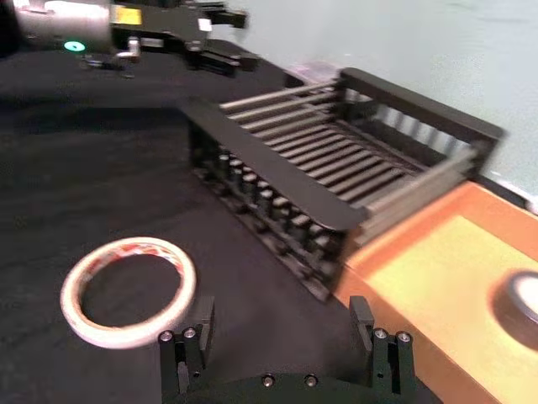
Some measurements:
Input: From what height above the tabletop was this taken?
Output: 22.1cm
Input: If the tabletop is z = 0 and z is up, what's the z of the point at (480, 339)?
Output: 0.0cm
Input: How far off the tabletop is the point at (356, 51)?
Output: 8.2cm
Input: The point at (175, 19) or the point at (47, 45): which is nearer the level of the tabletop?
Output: the point at (47, 45)
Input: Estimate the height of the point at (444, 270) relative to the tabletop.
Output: 0.0cm
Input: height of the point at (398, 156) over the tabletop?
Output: 1.7cm
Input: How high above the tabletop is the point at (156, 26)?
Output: 13.8cm
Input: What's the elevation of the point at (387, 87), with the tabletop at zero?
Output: 8.7cm
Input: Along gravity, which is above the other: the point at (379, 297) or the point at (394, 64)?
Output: the point at (394, 64)
